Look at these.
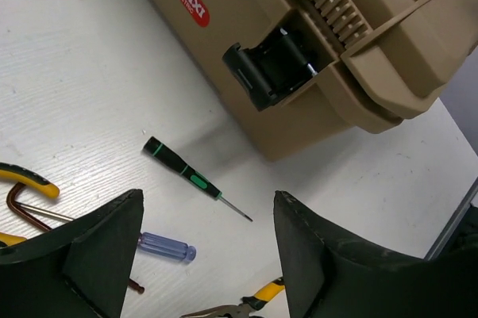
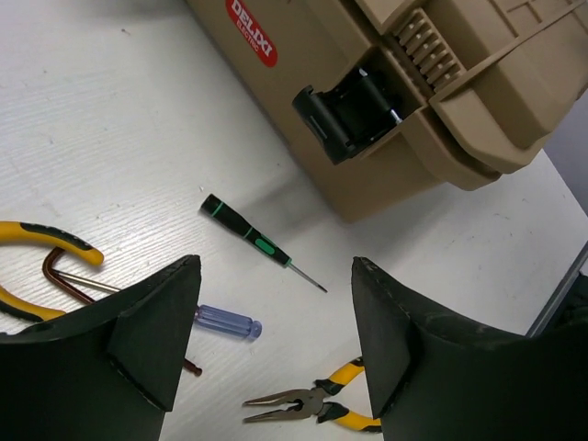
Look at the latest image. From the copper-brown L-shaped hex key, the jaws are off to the right as seen in the photo.
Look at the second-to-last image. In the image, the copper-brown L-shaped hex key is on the left.
